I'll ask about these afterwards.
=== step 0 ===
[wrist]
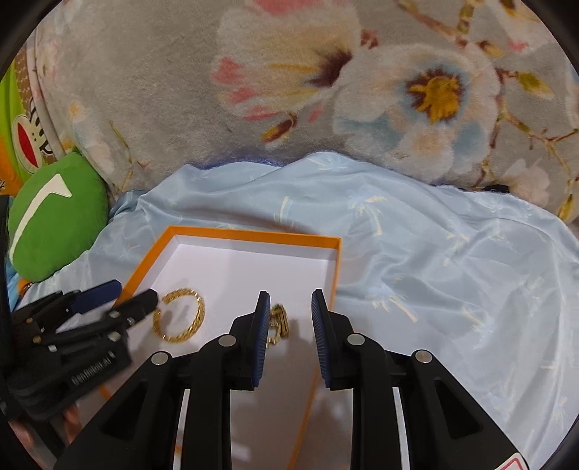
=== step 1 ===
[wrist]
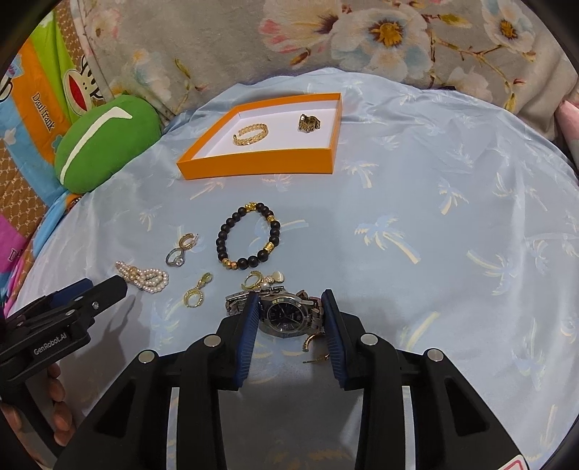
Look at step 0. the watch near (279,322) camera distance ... 17.0 centimeters
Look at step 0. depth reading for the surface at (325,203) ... 22.2 centimeters
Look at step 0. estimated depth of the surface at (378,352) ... 6.8 centimeters
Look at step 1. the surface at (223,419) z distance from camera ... 9.3 centimeters
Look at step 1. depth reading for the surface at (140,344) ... 13.0 centimeters
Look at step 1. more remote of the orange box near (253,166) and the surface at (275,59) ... the surface at (275,59)
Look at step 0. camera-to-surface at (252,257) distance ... 23.3 centimeters
